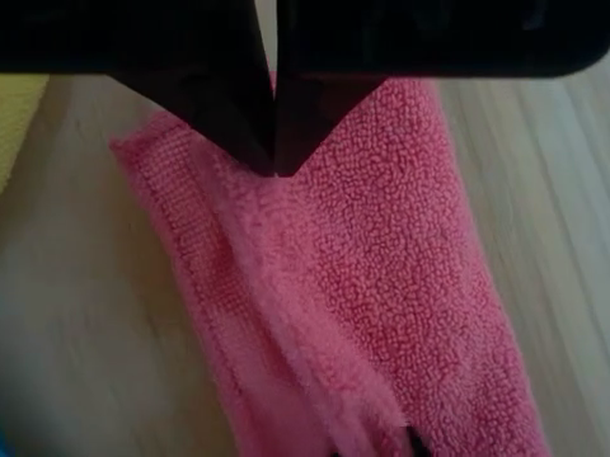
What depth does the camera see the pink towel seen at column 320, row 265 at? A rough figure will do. 12 cm
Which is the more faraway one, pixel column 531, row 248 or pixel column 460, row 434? pixel column 531, row 248
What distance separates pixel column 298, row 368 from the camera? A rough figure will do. 12 cm
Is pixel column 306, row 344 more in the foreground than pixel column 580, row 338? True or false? true
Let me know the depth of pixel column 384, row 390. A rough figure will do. 12 cm
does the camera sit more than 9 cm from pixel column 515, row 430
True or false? true
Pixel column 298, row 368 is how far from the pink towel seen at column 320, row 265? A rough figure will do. 3 cm
